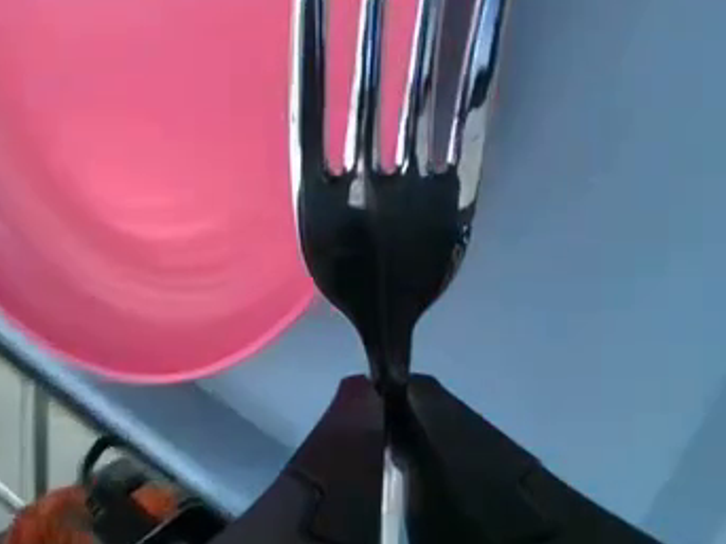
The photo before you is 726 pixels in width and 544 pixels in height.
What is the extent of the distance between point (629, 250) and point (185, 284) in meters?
0.12

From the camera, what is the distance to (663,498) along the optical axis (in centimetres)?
16.0

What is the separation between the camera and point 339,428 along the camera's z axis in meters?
0.08

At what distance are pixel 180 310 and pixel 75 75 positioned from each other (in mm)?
95

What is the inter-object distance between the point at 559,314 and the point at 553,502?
104 millimetres

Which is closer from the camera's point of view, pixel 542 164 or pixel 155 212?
pixel 542 164

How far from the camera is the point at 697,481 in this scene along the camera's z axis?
15.5 centimetres

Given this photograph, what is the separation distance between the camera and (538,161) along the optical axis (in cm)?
15.9

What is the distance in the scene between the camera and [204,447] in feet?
0.74

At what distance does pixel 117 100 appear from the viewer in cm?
21.6

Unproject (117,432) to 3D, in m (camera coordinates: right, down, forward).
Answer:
(-0.090, 0.059, 0.245)

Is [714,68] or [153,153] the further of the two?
[153,153]

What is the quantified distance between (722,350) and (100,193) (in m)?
0.19

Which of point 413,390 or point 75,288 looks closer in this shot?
point 413,390

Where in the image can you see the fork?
(384, 223)

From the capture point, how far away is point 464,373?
0.18 metres

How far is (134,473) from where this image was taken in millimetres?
254

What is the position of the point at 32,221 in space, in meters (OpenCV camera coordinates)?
(-0.122, -0.019, 0.248)
